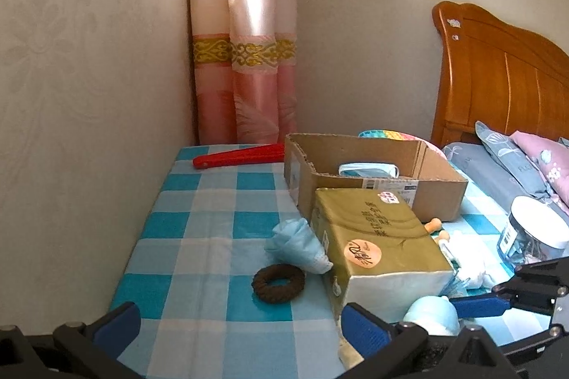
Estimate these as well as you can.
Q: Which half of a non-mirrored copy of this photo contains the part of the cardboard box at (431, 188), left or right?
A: Right
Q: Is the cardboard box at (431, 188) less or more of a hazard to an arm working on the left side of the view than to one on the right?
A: Less
